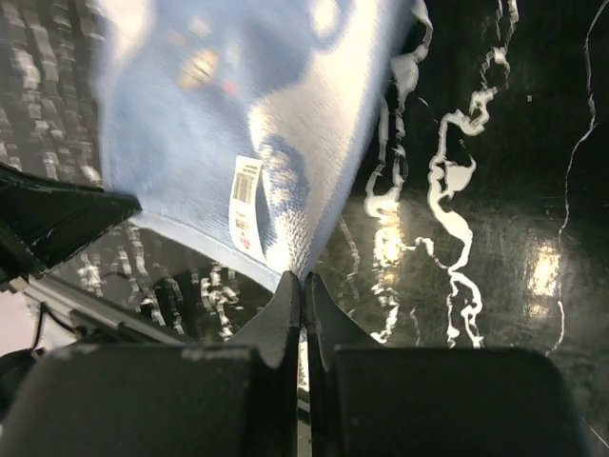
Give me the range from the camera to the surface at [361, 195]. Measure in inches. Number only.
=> 9.3
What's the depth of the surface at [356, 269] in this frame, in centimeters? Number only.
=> 25.7
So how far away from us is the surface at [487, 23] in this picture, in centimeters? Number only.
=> 17.0
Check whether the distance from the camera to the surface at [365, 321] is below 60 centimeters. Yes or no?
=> yes
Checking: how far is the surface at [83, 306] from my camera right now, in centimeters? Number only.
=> 54.8
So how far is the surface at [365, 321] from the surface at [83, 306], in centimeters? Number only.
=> 47.1
